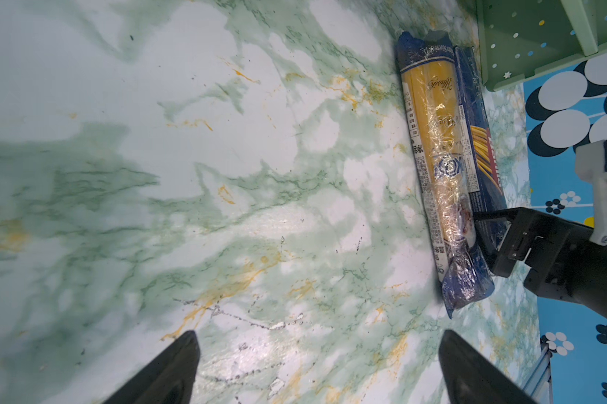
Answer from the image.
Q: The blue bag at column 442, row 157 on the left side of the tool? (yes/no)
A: No
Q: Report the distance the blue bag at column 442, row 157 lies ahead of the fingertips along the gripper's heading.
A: 0.187 m
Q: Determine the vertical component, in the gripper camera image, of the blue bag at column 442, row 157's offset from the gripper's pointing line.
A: Up: 0.010 m
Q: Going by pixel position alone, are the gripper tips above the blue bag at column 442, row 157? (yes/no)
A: No
